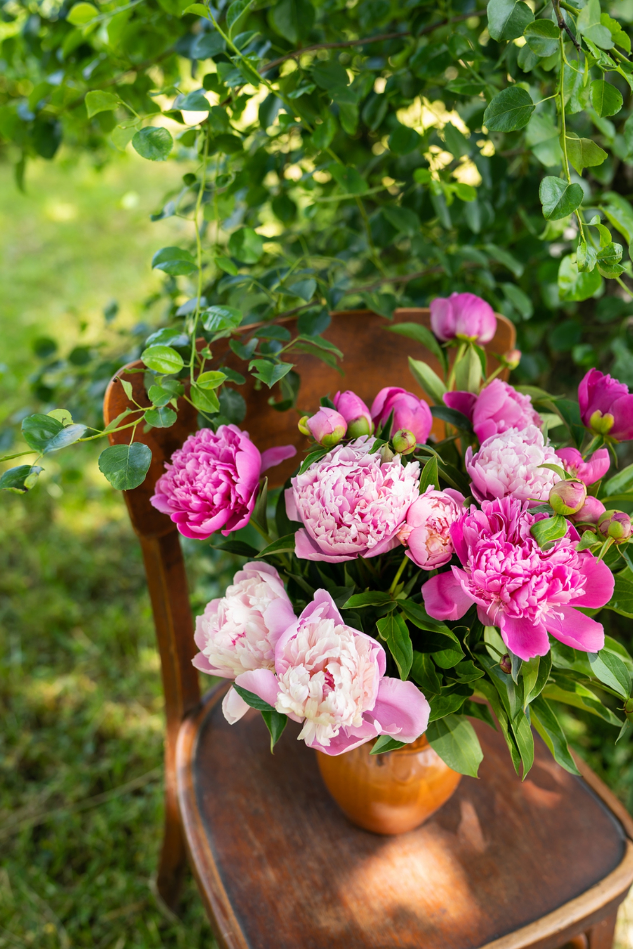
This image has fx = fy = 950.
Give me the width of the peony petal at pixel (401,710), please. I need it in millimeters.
I'd estimate 51 mm.
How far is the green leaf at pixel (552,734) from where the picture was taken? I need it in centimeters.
Around 79.2 cm.
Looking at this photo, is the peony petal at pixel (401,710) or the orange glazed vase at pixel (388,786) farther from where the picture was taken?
The orange glazed vase is further.
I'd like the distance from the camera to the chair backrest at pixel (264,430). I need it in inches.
The chair backrest at pixel (264,430) sits about 39.1 in away.
